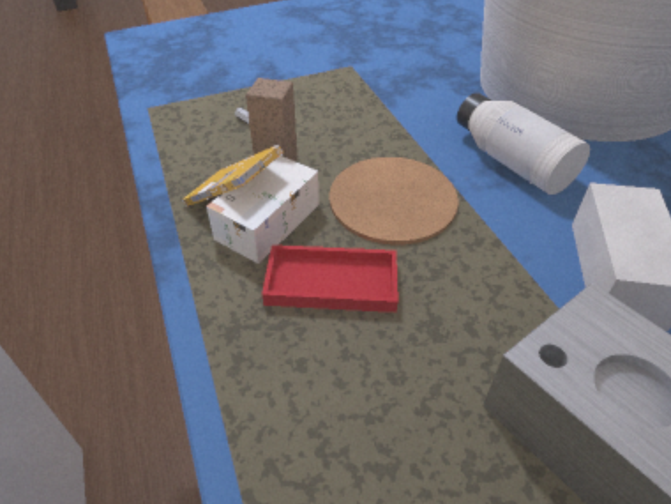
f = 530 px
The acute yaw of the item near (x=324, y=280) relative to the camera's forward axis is 87 deg.
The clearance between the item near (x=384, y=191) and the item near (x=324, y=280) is 0.016 m.
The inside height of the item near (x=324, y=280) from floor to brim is 0.008 m.
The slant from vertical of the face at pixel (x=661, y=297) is 0 deg.
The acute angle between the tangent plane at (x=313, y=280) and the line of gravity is 90 deg.
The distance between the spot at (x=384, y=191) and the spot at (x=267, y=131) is 0.099 m.
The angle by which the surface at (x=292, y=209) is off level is 89 deg.
